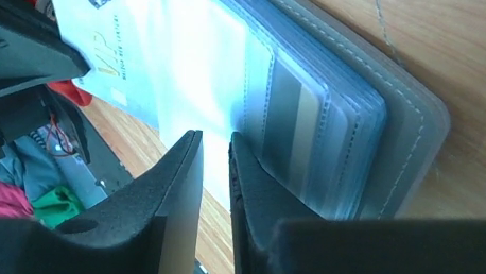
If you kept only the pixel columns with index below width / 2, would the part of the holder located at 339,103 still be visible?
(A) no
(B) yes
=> (A)
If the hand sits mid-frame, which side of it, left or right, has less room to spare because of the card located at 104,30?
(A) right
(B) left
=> (B)
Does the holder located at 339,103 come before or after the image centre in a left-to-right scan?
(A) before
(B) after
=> (B)
